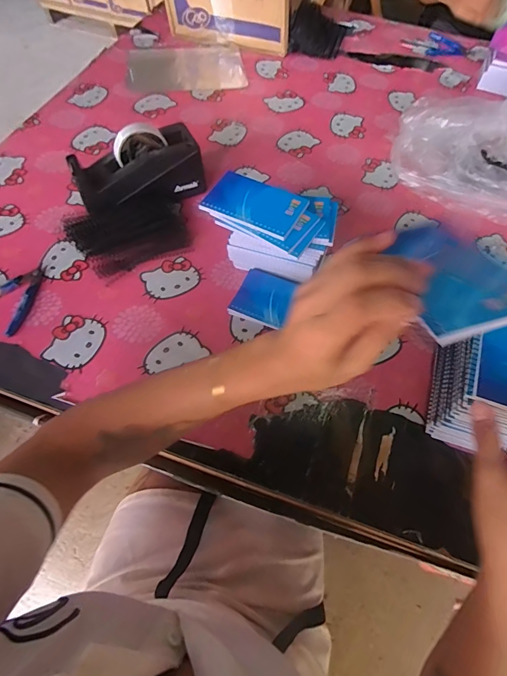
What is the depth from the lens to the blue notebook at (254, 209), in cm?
53.3
